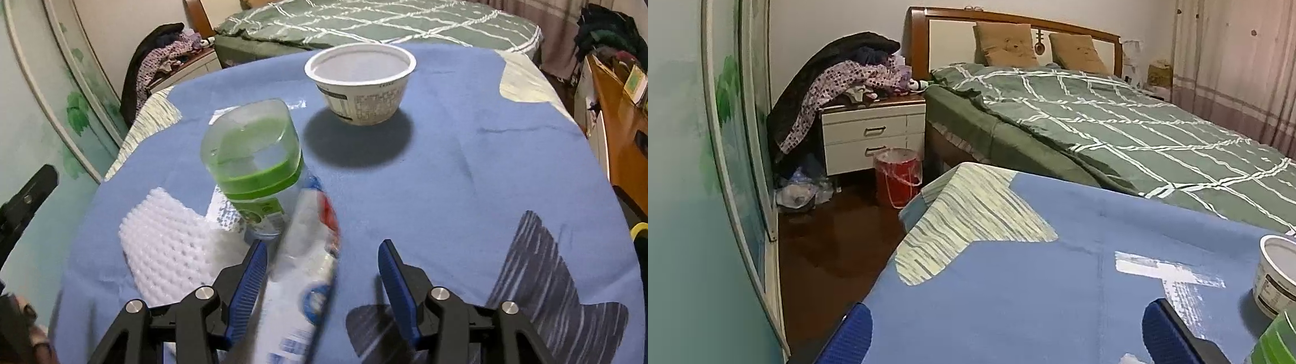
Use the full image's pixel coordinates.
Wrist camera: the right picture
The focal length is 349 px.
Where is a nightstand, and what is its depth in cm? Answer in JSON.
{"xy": [870, 136], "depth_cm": 173.9}
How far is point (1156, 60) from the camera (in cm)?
313.0
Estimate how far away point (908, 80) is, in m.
1.902
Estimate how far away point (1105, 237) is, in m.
0.331
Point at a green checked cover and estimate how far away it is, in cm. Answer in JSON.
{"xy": [1119, 133], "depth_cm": 140.3}
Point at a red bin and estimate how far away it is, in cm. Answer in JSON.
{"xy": [896, 176], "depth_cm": 173.1}
